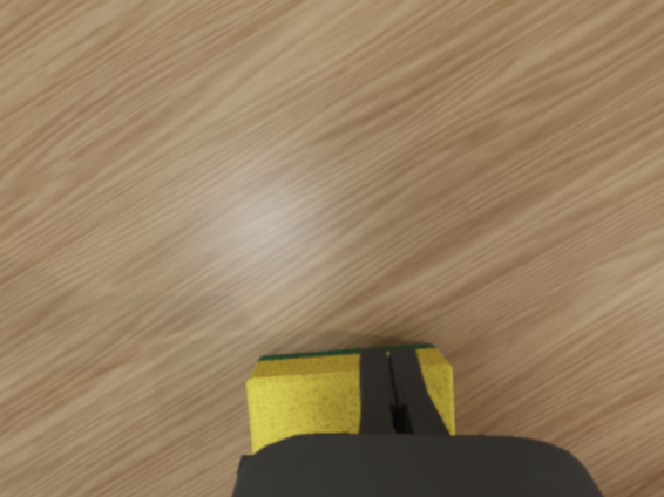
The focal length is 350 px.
Query: Distance of the surface at (144, 205) from the lens?
Result: That's 17 cm.
Query: From the viewpoint of this shot, is the surface at (299, 328) under 8 cm away?
Result: No.
Query: For the log: distance between the surface at (471, 366) and the surface at (184, 435)?
Result: Somewhere around 15 cm.
